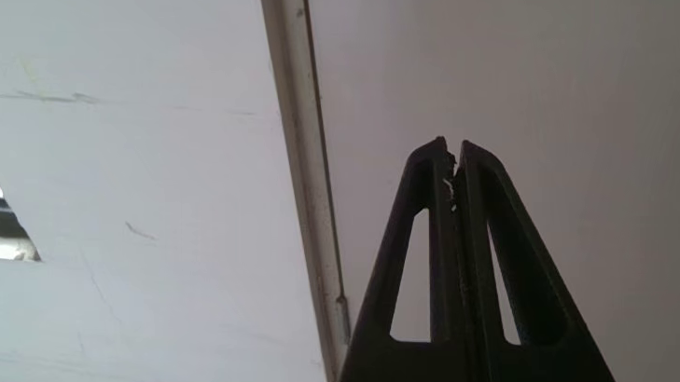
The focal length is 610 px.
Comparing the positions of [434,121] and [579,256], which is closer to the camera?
[434,121]

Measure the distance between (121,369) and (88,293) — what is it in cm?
21.3

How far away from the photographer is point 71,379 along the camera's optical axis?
115.9 cm

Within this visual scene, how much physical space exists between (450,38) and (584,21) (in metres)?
0.121

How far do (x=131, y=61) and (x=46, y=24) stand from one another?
88mm

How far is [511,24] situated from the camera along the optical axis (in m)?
0.541

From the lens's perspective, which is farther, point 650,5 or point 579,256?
point 579,256

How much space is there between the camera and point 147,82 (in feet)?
2.127

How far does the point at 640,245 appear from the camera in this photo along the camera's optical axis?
67.6 cm

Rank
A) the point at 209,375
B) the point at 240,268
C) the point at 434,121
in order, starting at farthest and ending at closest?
the point at 209,375, the point at 240,268, the point at 434,121

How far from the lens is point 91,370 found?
111.6 centimetres

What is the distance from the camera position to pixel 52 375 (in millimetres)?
1168

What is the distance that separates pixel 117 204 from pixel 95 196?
0.028 metres

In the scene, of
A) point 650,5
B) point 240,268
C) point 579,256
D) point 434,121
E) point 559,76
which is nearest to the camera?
point 650,5

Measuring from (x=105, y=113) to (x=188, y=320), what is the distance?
37.1 cm

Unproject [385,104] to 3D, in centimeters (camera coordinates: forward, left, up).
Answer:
(63.3, -5.0, 9.0)

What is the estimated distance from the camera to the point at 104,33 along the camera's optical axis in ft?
2.034

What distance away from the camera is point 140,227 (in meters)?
0.812

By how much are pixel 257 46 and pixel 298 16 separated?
0.161 feet

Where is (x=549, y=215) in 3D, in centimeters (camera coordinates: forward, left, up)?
(67.6, -24.1, -2.8)

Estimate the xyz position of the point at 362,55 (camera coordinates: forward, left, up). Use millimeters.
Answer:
(601, -24, 134)

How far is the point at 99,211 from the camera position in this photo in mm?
808

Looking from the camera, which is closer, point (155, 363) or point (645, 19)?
point (645, 19)
